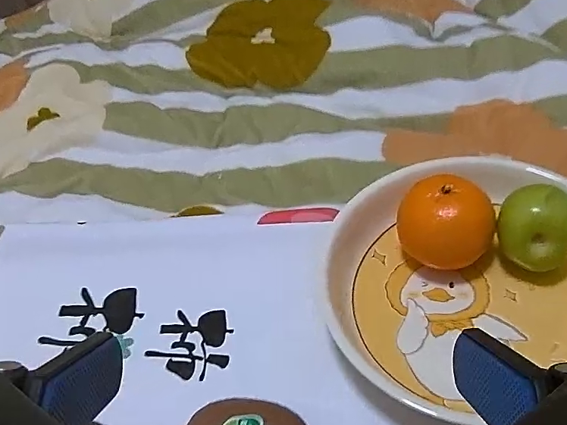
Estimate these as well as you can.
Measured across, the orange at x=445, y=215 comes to 6.1 cm.
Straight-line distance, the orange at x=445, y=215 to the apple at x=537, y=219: 5.7 cm.
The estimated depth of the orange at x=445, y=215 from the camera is 32.4 cm.
